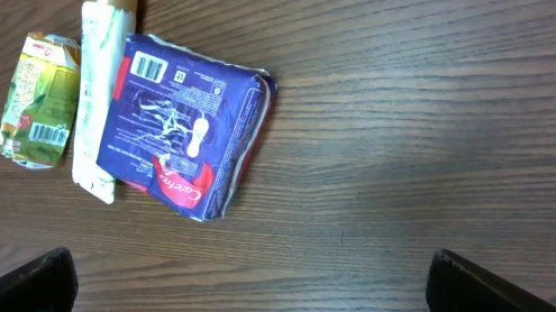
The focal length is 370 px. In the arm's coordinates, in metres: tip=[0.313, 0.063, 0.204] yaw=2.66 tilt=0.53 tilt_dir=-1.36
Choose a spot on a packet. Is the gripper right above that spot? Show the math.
Packet: at (42, 102)
Going straight down, the gripper lands at: (343, 170)
Error right in the image: about -0.289 m
Error up in the image: about 0.058 m
Image right, in the arm's axes = (cos(yaw), sin(yaw)) = (cos(2.66), sin(2.66)) = (-0.886, 0.463)
Image up, in the arm's axes = (-sin(yaw), cos(yaw)) = (-0.463, -0.886)
Move = error right * image right + error up * image up = -0.289 * (-0.886, 0.463) + 0.058 * (-0.463, -0.886) = (0.229, -0.185) m
Target = tip + move = (0.313, 0.063) + (0.229, -0.185) = (0.542, -0.122) m
Length of the move = sqrt(0.229^2 + (-0.185)^2) = 0.294 m
Lined up (within 0.02 m)? 0.294 >= 0.02, so no
